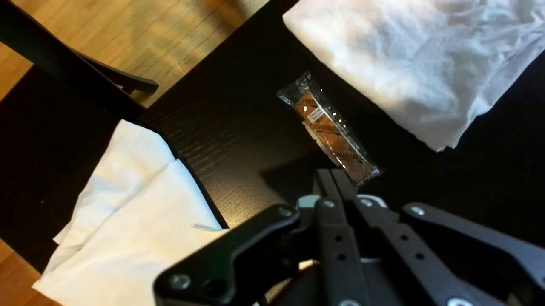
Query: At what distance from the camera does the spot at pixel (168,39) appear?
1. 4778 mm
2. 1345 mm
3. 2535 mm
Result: 2.
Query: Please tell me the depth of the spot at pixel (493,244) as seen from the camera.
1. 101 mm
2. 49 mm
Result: 1.
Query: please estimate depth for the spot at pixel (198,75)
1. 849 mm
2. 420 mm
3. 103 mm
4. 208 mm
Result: 2.
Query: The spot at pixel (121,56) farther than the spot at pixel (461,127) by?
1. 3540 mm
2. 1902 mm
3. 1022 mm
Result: 3.
